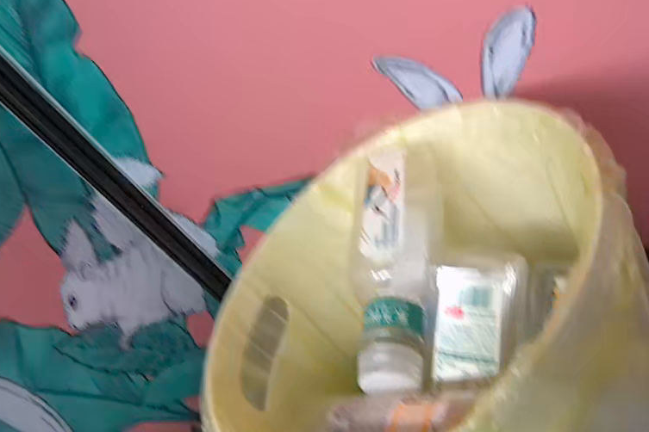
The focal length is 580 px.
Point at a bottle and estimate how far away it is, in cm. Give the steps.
Position in the image: (399, 216)
Endpoints: (385, 391), (406, 143)
Size in pixels = sqrt((406 - 385)^2 + (391 - 143)^2) = 249 px
Physical size: about 16.4 cm
Depth = focal length * physical size / size in pixels = 580 * 16.4 / 249 = 38.2 cm
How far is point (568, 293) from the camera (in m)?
0.247
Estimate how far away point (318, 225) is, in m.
0.442
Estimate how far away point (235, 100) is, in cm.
66.8
